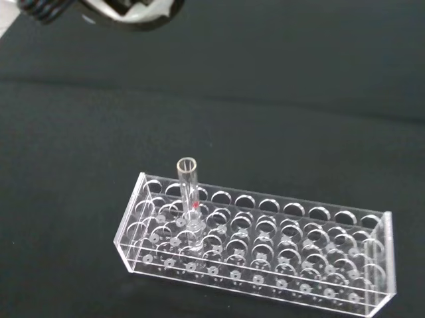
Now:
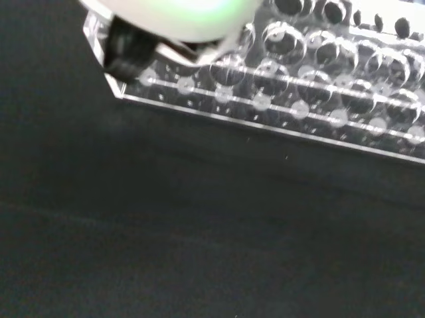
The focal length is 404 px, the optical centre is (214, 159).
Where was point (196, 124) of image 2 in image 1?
[176, 287]
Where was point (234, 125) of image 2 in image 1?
[198, 287]
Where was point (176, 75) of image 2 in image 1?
[162, 259]
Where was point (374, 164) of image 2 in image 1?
[284, 309]
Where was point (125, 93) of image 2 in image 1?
[134, 269]
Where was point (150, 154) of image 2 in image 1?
[147, 307]
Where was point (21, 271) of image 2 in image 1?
out of view
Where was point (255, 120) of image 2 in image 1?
[211, 283]
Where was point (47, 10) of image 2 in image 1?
[94, 224]
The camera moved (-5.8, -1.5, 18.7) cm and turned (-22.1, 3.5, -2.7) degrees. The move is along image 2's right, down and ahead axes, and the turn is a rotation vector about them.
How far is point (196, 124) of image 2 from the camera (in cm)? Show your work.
In image 1: (176, 287)
Lens distortion: small
Corrected for the turn = (176, 287) rotated by (22.1, -3.5, 2.7) degrees = (151, 125)
Parallax in x = 151 - 196 = -45 px
Pixels from centre = 151 - 214 = -63 px
Depth = (focal length × move right - pixels from centre × move ahead) / parallax = (404 × (-5.8) - (-63) × 18.7) / (-45) = (-2343.2 - (-1178.1)) / (-45) = -1165.1 / (-45) = 25.9 cm
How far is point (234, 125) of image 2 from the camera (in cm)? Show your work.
In image 1: (198, 287)
Lens distortion: small
Corrected for the turn = (198, 287) rotated by (22.1, -3.5, 2.7) degrees = (172, 126)
Parallax in x = 172 - 234 = -62 px
Pixels from centre = 172 - 214 = -42 px
Depth = (focal length × move right - pixels from centre × move ahead) / parallax = (404 × (-5.8) - (-42) × 18.7) / (-62) = (-2343.2 - (-785.4)) / (-62) = -1557.8 / (-62) = 25.1 cm
